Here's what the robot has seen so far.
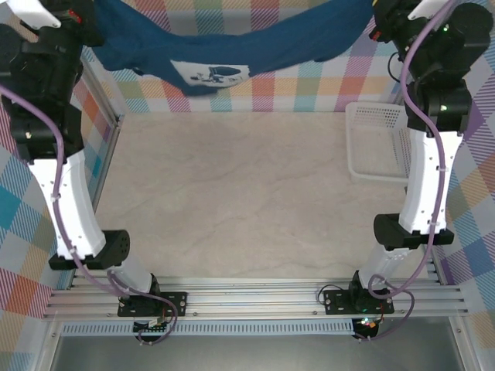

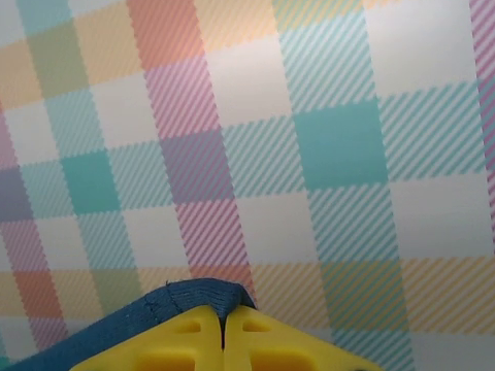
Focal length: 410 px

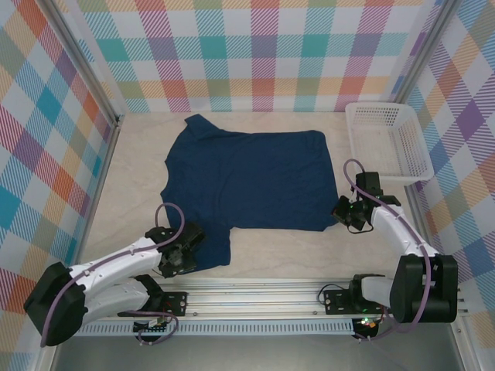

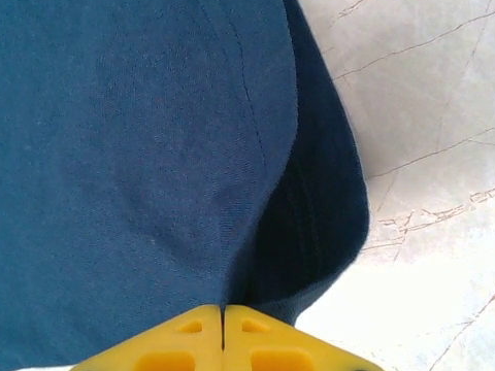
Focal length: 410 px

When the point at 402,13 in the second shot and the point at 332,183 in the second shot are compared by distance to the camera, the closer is the point at 402,13 in the second shot.
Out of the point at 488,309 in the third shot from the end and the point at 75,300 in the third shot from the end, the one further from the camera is the point at 75,300 in the third shot from the end.
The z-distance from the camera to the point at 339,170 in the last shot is 12.7 centimeters.
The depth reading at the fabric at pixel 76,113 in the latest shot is 15.4 centimeters.
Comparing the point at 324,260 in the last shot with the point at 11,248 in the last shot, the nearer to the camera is the point at 324,260 in the last shot.
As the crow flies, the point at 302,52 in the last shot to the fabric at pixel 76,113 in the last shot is 9.0 centimeters.
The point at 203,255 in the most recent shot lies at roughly 14.8 centimeters from the camera.
